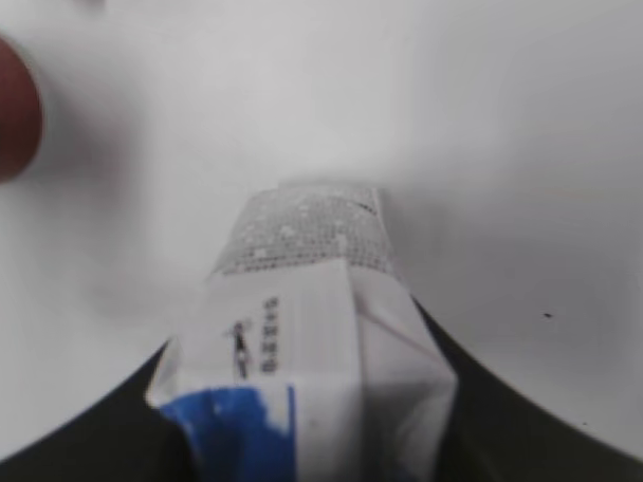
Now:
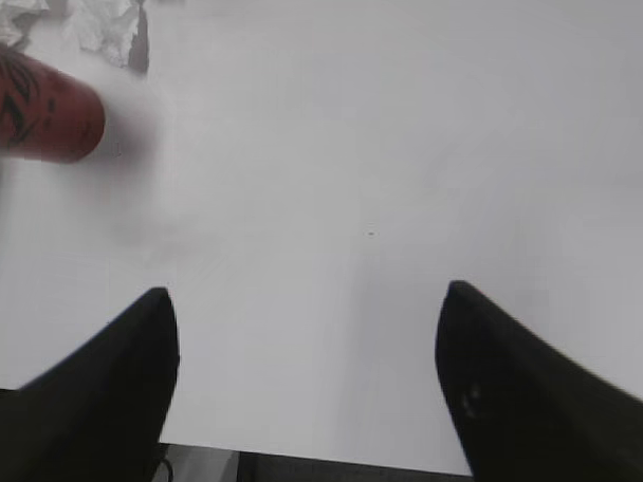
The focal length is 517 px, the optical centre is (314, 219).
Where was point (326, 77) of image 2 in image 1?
[473, 19]
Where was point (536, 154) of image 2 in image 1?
out of view
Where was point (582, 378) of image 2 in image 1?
on the gripper
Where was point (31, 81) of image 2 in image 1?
out of view
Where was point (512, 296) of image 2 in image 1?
out of view
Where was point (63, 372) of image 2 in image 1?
on the gripper
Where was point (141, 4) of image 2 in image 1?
out of view
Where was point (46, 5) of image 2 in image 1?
out of view
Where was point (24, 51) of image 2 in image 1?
out of view
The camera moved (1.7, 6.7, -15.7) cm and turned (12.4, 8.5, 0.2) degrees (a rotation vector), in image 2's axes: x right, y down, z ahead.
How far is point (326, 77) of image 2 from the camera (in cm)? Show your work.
In image 1: (473, 19)
Lens distortion: small
Without the rotation = (473, 19) rotated by (-12.4, -8.5, -0.2) degrees = (385, 143)
Disparity in y = 143 - 77 = 66 px
Pixels from centre = 143 - 219 = -76 px
Depth = (focal length × move down - pixels from centre × move ahead) / disparity = (517 × 6.7 - (-76) × (-15.7)) / 66 = (3463.9 - 1193.2) / 66 = 2270.7 / 66 = 34.4 cm
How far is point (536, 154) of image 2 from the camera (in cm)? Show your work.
In image 1: out of view, so can't triangulate
Depth ≈ 34.6 cm
